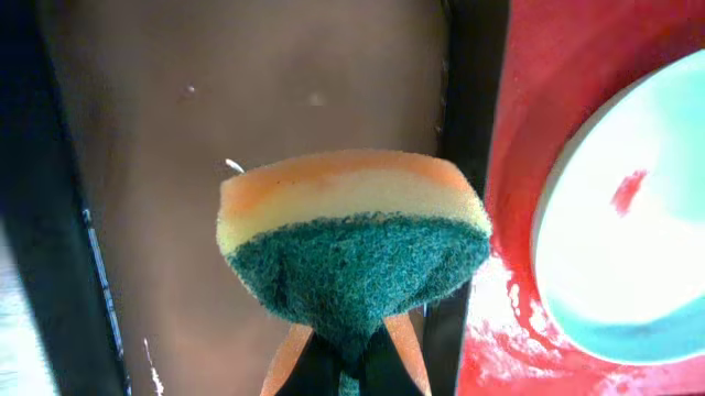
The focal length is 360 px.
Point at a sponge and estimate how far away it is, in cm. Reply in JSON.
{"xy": [353, 253], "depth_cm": 7.0}
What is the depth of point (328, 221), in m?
0.068
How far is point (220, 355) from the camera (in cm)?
20.5
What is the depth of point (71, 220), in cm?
16.2
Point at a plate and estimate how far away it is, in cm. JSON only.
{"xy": [639, 264], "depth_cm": 21.6}
